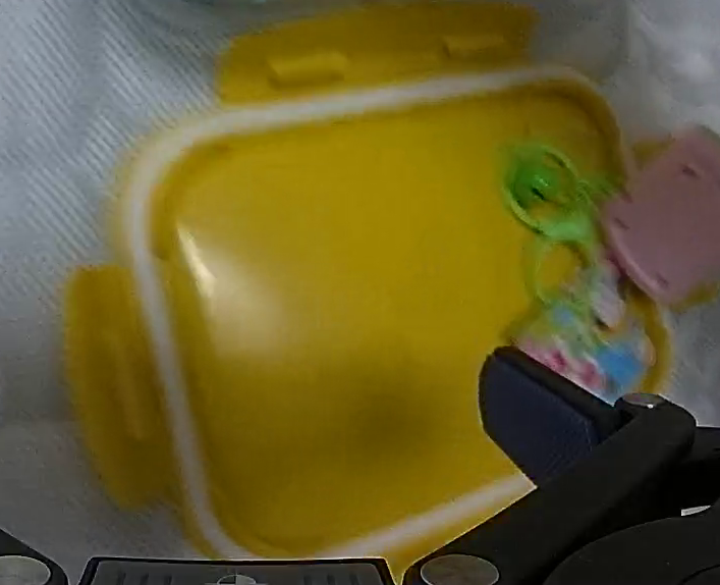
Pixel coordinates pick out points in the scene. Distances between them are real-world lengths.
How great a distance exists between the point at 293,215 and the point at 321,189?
0.012 metres

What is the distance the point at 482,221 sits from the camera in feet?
0.829

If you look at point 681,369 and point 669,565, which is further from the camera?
point 681,369

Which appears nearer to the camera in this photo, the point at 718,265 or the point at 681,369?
the point at 718,265

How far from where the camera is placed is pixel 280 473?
0.727 feet

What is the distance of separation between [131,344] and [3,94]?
3.15 inches

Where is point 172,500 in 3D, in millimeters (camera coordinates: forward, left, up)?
(207, 51, -60)

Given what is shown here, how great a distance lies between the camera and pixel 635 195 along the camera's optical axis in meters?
0.248

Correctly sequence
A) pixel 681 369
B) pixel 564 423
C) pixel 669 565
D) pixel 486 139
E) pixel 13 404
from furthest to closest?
pixel 681 369 > pixel 486 139 > pixel 13 404 > pixel 564 423 > pixel 669 565

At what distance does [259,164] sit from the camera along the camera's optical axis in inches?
8.74

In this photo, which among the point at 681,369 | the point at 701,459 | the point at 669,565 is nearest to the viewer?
the point at 669,565

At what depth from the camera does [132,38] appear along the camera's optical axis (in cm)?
21.0

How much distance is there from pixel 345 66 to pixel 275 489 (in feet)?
0.422

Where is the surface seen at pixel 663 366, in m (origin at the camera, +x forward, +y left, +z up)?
(0.280, -0.118, -0.031)

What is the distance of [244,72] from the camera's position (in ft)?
0.708

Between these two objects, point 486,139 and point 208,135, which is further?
point 486,139

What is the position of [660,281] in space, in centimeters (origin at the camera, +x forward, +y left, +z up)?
(25.5, -10.6, 0.1)

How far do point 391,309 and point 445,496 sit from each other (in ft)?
0.213

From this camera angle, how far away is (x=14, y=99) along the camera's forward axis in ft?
0.638

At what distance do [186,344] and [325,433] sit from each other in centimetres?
5.0

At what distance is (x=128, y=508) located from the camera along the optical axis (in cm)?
19.3

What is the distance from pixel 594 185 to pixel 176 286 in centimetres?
15.5

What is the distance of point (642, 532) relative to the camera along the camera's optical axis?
72 millimetres
